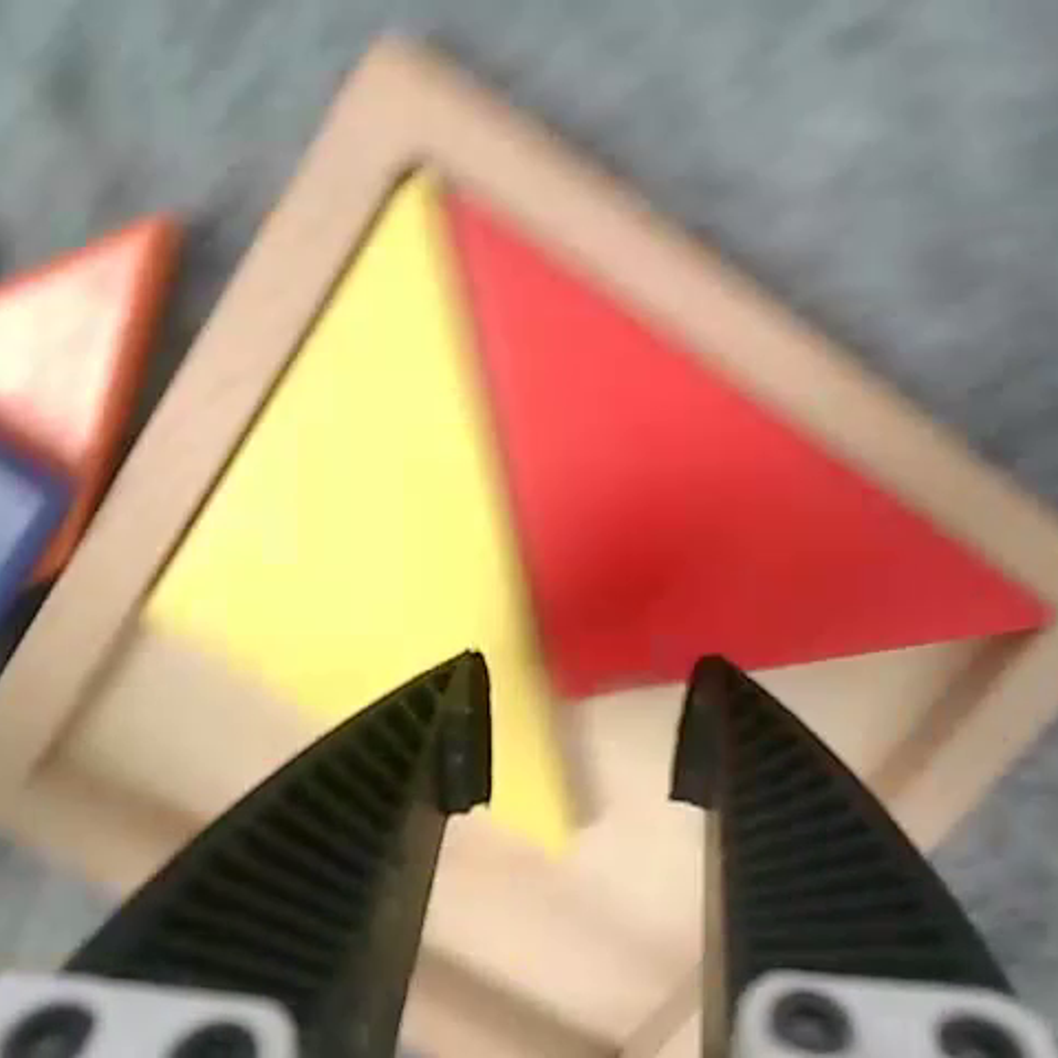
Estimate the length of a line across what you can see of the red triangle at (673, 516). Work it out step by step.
True size ~ 5.0 cm
Opposite edges: (557, 681), (753, 403)
Apparent size = sqrt((753 - 557)**2 + (681 - 403)**2) = 340 px
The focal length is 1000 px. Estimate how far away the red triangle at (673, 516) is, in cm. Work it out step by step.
Distance from the camera = focal length * true size / apparent size = 1000 * 5.0 / 340 = 14.7 cm
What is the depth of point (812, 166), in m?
0.131
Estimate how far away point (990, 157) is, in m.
0.130
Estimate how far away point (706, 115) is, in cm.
13.0
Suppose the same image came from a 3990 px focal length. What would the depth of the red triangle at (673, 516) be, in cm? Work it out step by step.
Distance from the camera = focal length * true size / apparent size = 3990 * 5.0 / 340 = 58.7 cm
